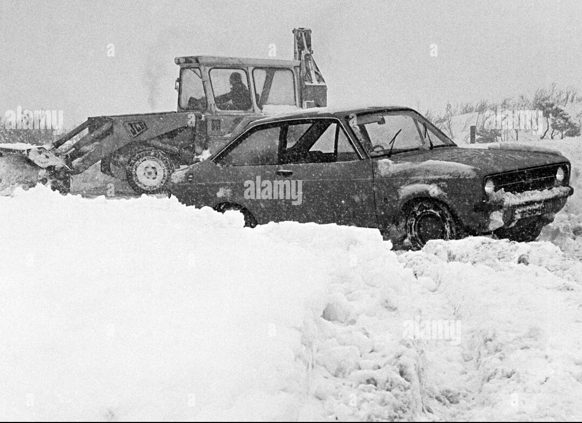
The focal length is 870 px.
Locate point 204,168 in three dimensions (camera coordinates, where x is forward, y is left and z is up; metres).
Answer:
(9.38, 0.93, 0.46)

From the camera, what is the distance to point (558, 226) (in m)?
10.4

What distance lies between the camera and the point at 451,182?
7.93m

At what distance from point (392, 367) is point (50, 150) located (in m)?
12.1

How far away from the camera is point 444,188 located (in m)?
7.96

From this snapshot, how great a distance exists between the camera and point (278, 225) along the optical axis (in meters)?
7.97

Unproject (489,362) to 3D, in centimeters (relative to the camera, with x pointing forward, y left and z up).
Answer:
(543, -124, -94)

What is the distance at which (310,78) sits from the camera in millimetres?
17135

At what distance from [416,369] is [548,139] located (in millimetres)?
12996

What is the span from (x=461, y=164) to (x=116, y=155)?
890cm

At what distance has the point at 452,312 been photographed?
20.9ft

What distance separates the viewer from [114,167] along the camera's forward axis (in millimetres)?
15598

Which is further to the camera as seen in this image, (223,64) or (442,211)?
(223,64)

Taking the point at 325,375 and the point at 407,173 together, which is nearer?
the point at 325,375

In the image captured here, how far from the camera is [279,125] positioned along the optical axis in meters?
9.07

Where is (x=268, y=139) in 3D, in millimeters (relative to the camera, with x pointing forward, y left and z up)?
(9111, 232, 754)

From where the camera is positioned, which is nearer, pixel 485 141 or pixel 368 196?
pixel 368 196

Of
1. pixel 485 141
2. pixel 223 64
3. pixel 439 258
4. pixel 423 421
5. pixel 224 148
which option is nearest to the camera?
pixel 423 421

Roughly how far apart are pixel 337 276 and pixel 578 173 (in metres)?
7.37

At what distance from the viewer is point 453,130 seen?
1946cm

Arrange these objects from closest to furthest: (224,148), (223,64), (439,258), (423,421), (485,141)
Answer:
(423,421)
(439,258)
(224,148)
(223,64)
(485,141)

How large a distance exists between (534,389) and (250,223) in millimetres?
4718

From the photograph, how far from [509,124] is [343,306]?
14.0m
